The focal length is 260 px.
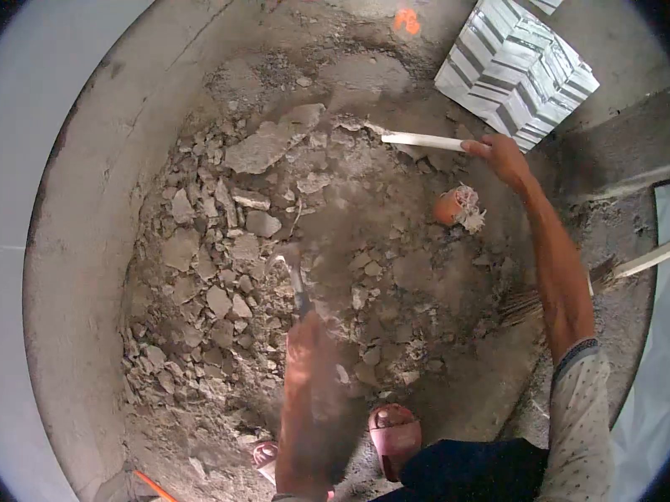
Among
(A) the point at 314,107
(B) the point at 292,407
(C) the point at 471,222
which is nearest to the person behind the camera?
(B) the point at 292,407

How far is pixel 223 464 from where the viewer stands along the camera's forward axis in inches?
17.45

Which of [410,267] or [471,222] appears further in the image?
[410,267]

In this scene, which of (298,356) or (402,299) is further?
(402,299)

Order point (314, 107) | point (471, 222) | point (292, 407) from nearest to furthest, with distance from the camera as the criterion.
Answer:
1. point (292, 407)
2. point (471, 222)
3. point (314, 107)

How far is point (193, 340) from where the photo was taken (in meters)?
0.446

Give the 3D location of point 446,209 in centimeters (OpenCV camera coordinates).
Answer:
(22.5, -8.5, 48.2)

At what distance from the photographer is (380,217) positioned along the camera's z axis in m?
0.478

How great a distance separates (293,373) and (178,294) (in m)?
0.293

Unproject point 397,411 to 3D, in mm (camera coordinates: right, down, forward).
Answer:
(136, 339, 459)

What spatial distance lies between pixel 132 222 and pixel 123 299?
18.8 centimetres

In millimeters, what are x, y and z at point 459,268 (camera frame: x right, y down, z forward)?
(253, 35, 481)

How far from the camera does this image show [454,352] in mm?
476

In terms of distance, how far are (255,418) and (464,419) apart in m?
0.497

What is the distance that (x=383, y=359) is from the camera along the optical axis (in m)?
0.463

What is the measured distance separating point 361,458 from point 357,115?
30.08 inches

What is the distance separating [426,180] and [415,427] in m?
0.541

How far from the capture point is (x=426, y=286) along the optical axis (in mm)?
478

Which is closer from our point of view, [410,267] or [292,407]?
[292,407]

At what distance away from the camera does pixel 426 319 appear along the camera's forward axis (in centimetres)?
47.4

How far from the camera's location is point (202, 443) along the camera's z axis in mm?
446

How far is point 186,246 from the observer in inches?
17.80

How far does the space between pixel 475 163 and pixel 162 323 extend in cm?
75.5
